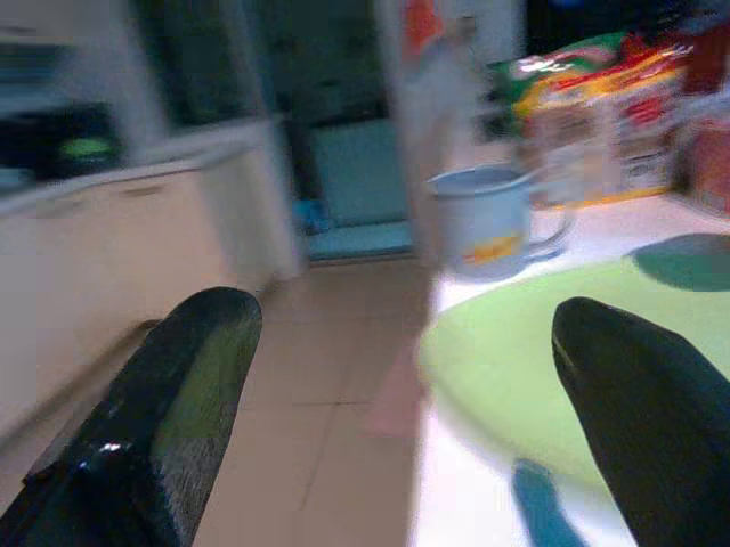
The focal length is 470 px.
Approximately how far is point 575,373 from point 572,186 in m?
0.46

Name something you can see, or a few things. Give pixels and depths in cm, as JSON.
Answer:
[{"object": "pale blue cup", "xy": [489, 220], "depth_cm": 36.4}]

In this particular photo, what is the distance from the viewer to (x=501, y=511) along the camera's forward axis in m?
0.18

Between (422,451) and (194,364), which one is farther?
(422,451)

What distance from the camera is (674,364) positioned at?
6.9cm

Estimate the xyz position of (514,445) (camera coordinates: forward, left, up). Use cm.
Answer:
(20.5, -6.5, -7.6)

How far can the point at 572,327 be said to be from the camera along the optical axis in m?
0.09

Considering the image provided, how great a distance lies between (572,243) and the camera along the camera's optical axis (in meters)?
0.42

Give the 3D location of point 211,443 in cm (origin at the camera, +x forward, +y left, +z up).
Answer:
(7.6, 2.6, -2.8)

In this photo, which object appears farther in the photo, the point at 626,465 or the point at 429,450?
the point at 429,450

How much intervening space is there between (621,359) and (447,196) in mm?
300

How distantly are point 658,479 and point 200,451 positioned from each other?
6.8 centimetres

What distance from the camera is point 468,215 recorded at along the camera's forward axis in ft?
1.20

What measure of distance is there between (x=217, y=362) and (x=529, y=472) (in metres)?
0.17

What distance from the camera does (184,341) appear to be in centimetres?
7.3

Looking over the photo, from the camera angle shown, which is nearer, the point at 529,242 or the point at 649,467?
the point at 649,467

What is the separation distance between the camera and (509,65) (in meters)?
0.57

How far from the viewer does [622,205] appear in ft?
1.61
